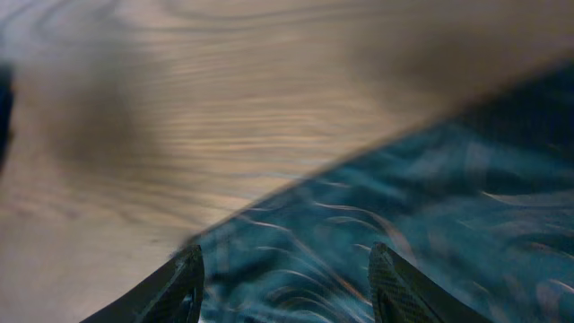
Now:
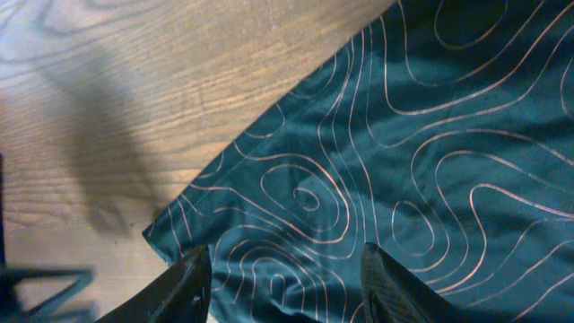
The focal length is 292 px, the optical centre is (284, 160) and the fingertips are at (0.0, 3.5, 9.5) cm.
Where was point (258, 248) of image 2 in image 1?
[298, 298]
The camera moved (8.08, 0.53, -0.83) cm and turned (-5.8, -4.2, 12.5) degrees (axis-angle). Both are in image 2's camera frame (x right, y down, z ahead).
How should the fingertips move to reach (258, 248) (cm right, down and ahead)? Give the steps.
Same point in image 1: (298, 298)
Lens distortion: small
With the camera's turn undone = (298, 298) rotated by (5.8, 4.2, -12.5) degrees = (344, 256)
Shift in x = 344 - 258 = 86 px
Pixels from centre = 344 - 284 = 60 px
Depth = (focal length × move right - pixels from centre × move ahead) / shift = (292 × 8.08 - 60 × (-0.83)) / 86 = (2359.36 - (-49.8)) / 86 = 2409.16 / 86 = 28.0 cm
Right of the camera = (x - centre x) × depth / focal length = (258 - 284) × 28.0 / 292 = -2.5 cm
Down from the camera = (y - centre y) × depth / focal length = (248 - 160) × 28.0 / 292 = 8.4 cm
From the fingertips = (right, down, depth) - fingertips = (-2.5, 8.4, 28.0) - (0.0, 3.5, 9.5) = (-2.5, 4.9, 18.5) cm
Between the fingers? no
